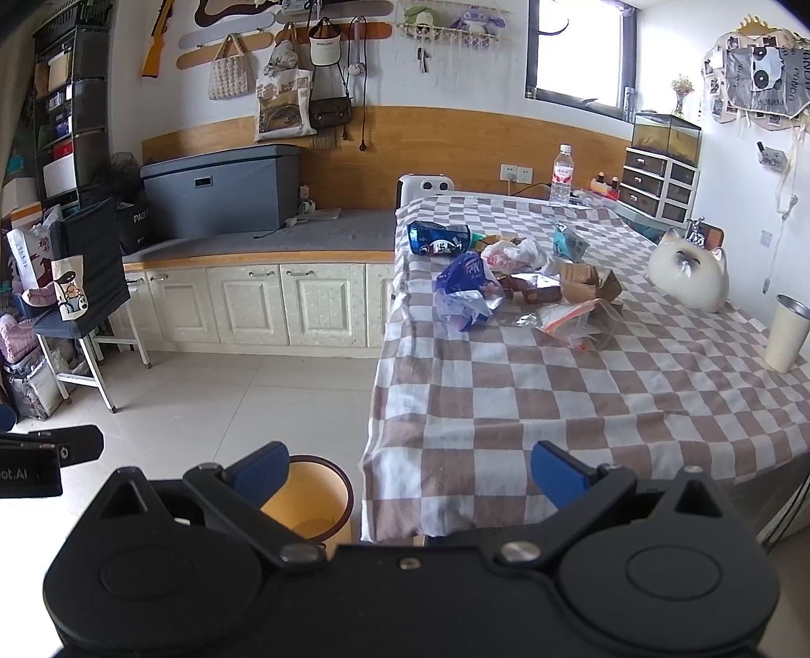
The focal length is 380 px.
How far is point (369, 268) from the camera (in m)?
1.403
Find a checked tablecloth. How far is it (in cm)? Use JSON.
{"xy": [557, 405], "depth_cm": 31.1}
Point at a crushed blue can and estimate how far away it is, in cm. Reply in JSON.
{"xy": [438, 237], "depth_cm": 59.1}
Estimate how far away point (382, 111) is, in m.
1.545
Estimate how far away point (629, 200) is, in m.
1.435
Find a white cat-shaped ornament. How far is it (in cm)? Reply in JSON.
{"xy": [688, 273], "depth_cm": 52.4}
